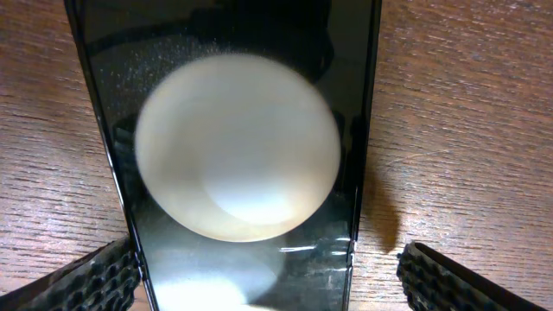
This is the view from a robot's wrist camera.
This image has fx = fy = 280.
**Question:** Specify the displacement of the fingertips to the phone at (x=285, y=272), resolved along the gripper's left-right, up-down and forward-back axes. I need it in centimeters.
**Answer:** right by 0.4 cm; down by 0.9 cm; forward by 0.1 cm

